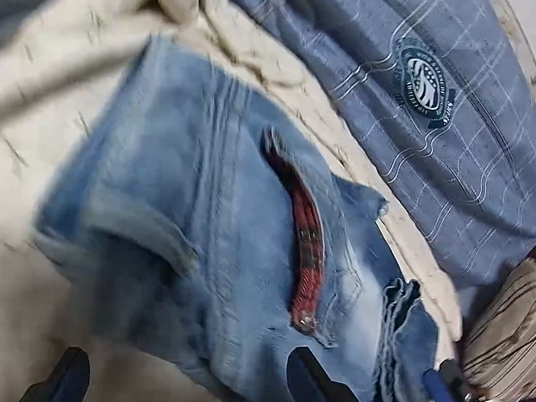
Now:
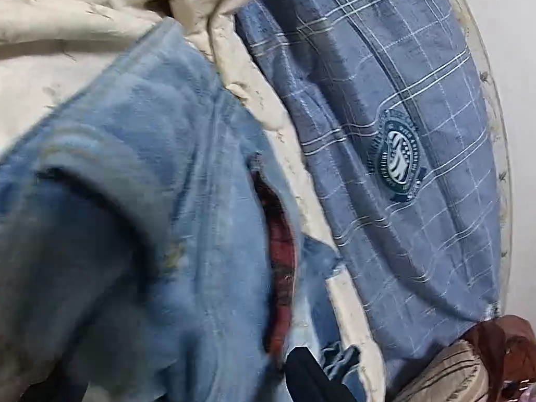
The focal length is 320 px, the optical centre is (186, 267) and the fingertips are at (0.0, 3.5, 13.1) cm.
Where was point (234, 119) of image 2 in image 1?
[239, 104]
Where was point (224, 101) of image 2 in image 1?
[228, 90]
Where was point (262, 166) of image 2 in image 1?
[275, 139]
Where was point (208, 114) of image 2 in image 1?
[211, 115]
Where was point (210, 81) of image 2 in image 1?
[209, 80]
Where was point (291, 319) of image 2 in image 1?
[323, 274]
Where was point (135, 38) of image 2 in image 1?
[136, 54]
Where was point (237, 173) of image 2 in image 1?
[245, 158]
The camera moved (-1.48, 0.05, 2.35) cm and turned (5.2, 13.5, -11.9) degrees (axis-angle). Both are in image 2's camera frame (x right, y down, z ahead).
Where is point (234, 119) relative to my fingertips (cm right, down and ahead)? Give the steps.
In image 1: (239, 104)
Lens distortion: too large to triangulate
Depth by eye ≈ 14.8 cm
Right of the camera ≈ 2.4 cm
Down from the camera ≈ -7.5 cm
From the fingertips = (right, down, depth) - fingertips = (2.4, -7.5, 14.8) - (0.0, 3.5, 13.1) = (2.4, -11.0, 1.7) cm
Between the fingers? no
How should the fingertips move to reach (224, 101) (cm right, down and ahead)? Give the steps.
In image 1: (228, 90)
Lens distortion: too large to triangulate
Depth by eye ≈ 14.6 cm
Right of the camera ≈ 2.0 cm
Down from the camera ≈ -8.4 cm
From the fingertips = (right, down, depth) - fingertips = (2.0, -8.4, 14.6) - (0.0, 3.5, 13.1) = (2.0, -11.9, 1.5) cm
Between the fingers? no
